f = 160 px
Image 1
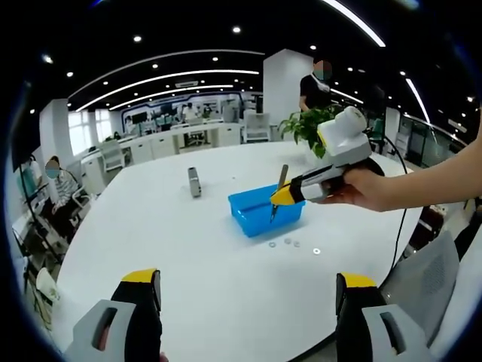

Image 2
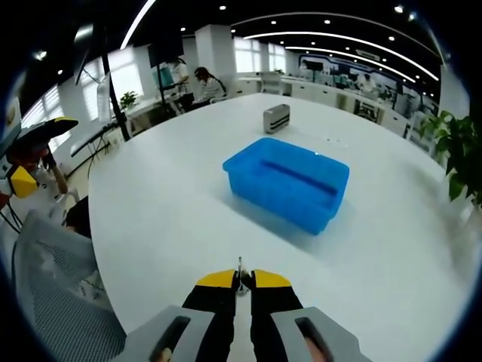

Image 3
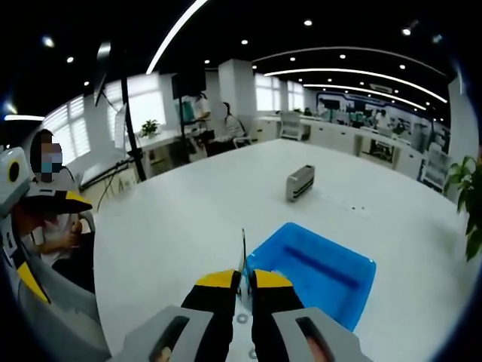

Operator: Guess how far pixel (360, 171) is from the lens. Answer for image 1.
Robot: 18.3 cm
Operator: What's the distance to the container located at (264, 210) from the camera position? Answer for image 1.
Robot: 43.8 cm
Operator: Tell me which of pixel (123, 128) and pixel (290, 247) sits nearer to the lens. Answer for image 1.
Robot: pixel (290, 247)
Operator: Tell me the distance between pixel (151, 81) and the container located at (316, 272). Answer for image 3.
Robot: 458.0 cm
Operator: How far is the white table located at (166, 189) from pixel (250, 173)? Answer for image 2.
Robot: 16.3 cm
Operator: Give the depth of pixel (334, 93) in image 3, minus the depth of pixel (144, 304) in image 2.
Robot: 435.8 cm
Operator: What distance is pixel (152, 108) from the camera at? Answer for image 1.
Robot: 419.5 cm
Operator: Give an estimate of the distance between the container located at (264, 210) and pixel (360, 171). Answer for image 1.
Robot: 29.1 cm
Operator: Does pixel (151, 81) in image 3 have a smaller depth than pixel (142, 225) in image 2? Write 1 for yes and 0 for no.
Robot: 0
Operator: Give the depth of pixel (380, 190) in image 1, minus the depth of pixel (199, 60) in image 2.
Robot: -265.0 cm
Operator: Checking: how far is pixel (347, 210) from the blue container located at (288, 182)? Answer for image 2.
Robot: 11.3 cm
